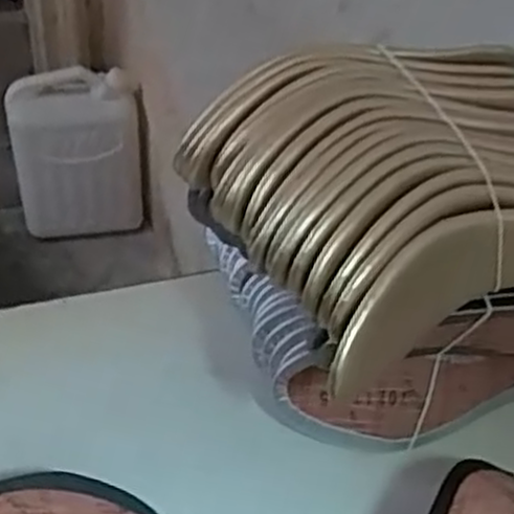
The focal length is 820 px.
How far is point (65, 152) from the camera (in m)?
1.761
